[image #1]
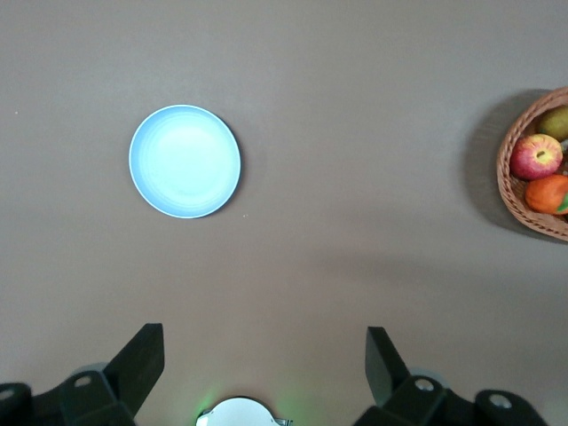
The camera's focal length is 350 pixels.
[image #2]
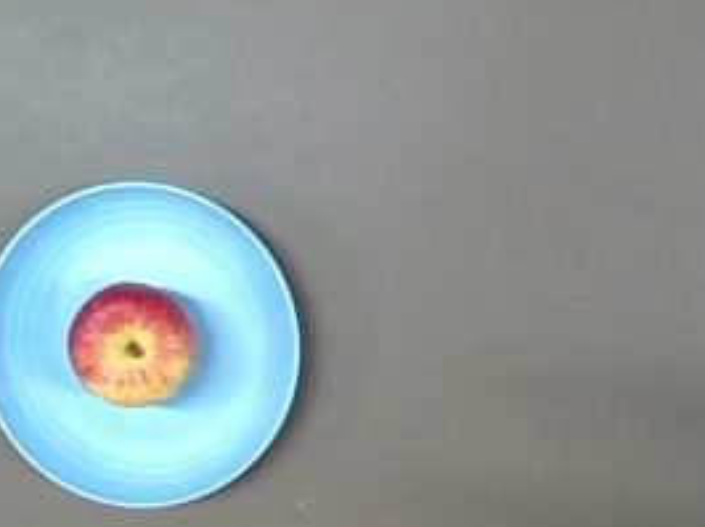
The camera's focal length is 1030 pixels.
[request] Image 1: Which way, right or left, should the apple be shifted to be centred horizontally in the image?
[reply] left
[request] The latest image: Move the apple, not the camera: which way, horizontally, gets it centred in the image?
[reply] right
